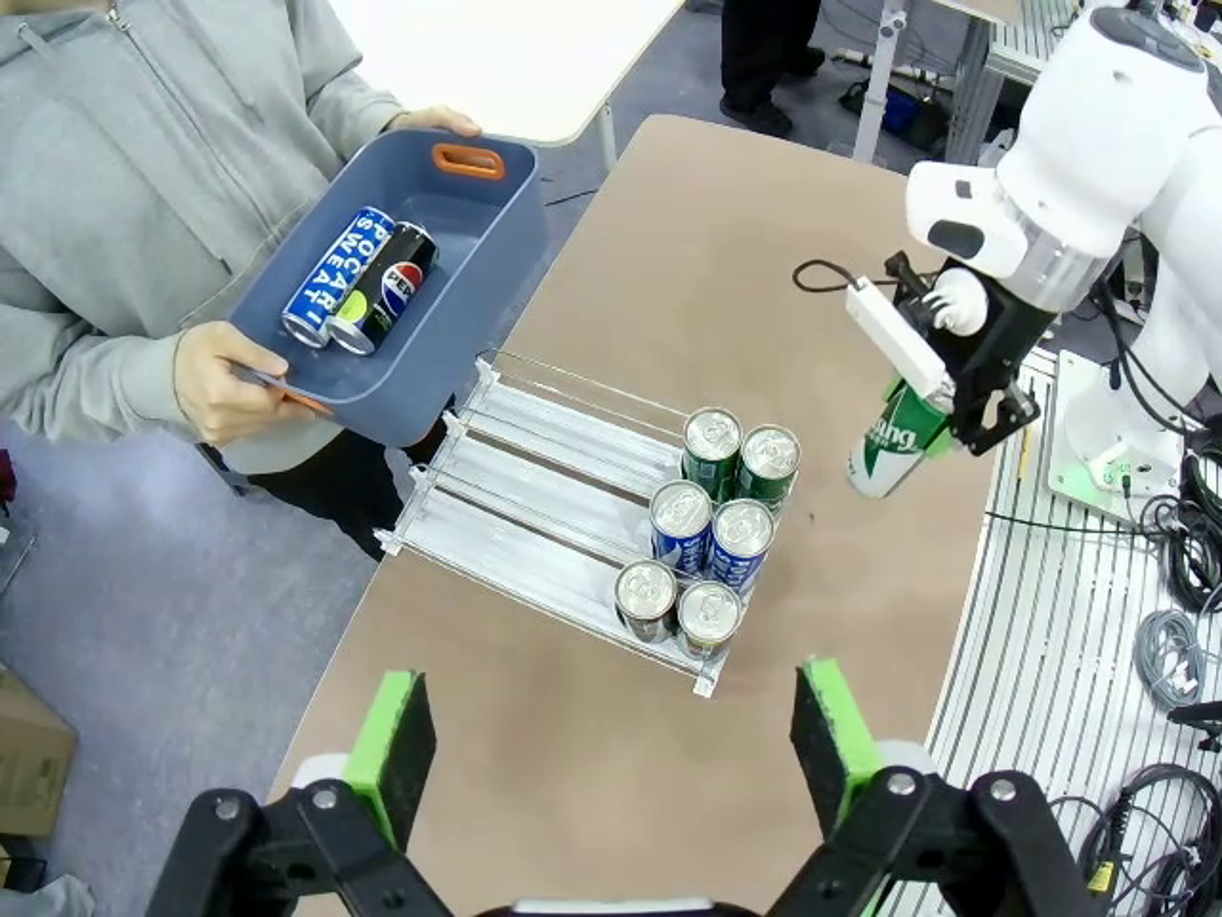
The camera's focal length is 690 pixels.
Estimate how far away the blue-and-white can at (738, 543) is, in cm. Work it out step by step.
Actual size ≈ 4.5 cm
Opposite edges: (713, 532), (764, 555)
Size in pixels = √((764 - 713)² + (555 - 532)²) = 56 px
Distance from the camera = focal length · actual size / size in pixels = 690 · 4.5 / 56 = 55.4 cm
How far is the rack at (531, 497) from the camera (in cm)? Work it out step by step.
Actual size ≈ 26.0 cm
Opposite edges: (545, 612), (642, 400)
Size in pixels = √((642 - 545)² + (612 - 400)²) = 233 px
Distance from the camera = focal length · actual size / size in pixels = 690 · 26.0 / 233 = 77.0 cm
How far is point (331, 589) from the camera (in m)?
1.640
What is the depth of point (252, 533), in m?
1.722
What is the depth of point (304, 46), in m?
0.588
